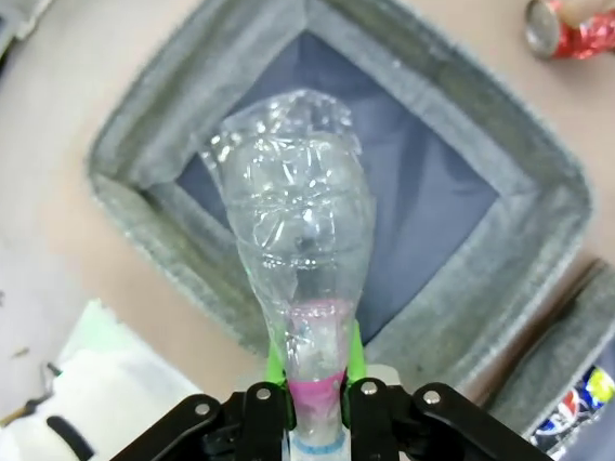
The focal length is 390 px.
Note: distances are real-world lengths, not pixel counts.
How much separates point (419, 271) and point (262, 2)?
0.242 meters

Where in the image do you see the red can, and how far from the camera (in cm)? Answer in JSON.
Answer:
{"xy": [589, 30], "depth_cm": 23.6}

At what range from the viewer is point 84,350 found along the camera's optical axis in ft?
1.521

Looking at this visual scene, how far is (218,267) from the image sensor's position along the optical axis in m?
0.298

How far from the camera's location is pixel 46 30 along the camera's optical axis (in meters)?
1.253

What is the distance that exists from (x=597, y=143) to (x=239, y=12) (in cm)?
31.8

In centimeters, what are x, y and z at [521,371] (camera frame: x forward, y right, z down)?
(27.1, 17.2, 11.1)

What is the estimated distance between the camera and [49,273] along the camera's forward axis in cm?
127.8

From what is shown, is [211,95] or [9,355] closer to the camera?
[211,95]

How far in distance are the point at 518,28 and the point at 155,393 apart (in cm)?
56.0

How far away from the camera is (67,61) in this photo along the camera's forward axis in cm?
124.9

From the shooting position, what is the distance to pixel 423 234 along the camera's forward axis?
293 millimetres

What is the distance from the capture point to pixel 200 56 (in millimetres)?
269

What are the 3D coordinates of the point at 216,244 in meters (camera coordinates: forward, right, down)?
(0.304, -0.071, 0.010)

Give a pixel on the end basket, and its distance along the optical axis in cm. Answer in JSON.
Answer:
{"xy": [151, 140], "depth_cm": 29.0}

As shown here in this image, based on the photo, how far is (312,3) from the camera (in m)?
0.279

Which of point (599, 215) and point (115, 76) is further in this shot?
point (115, 76)

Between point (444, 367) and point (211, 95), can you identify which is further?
point (211, 95)

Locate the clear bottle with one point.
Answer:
(297, 226)

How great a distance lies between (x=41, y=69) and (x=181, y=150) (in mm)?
1500
